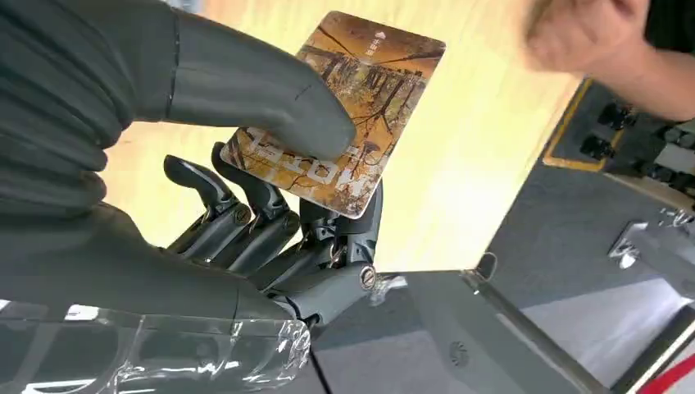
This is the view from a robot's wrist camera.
depth from camera for the point at (459, 283)

1474 millimeters.

Could you tell me how far apart the point at (459, 283) and the point at (467, 188) really are?

1165 millimeters.

I need to know which is nearer the camera, the point at (596, 231) or the point at (485, 79).

The point at (485, 79).

Is the point at (568, 281) nearer the camera than the point at (467, 188), or is it the reverse?

The point at (467, 188).

Is the point at (493, 379) nearer the camera than the point at (483, 186) is?

No.

So how far is the point at (493, 379) from the point at (568, 281)?

2049 millimeters.

